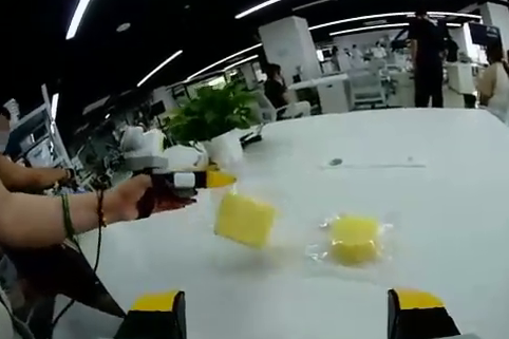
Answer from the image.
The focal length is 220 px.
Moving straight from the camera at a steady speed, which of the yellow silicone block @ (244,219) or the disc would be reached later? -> The disc.
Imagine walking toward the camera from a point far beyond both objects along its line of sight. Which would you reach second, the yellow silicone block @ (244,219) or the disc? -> The yellow silicone block.
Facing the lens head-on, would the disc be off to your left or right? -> Left.
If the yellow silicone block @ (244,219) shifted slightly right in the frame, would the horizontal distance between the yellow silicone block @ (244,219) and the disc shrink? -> Yes.
